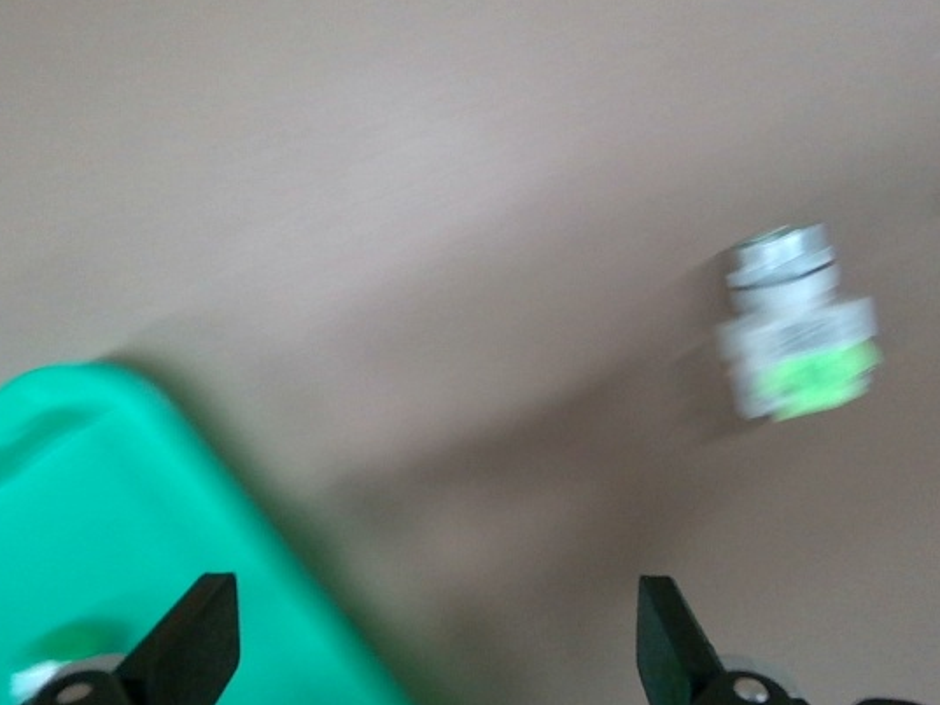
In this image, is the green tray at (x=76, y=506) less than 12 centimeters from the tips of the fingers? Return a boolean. False
